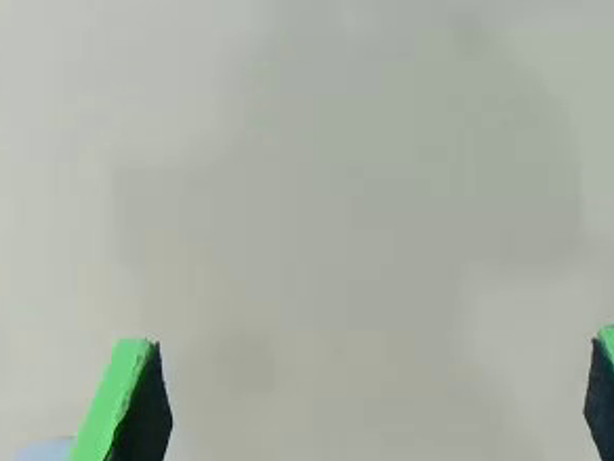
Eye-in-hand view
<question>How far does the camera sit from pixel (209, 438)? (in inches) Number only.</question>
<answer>10.5</answer>
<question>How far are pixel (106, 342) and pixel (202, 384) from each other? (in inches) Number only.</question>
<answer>1.6</answer>
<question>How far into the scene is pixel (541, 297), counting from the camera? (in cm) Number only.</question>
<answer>24.5</answer>
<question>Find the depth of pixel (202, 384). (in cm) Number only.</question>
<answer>26.8</answer>
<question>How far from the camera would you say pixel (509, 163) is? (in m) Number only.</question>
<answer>0.247</answer>
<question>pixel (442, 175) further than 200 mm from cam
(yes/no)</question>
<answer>Yes.</answer>
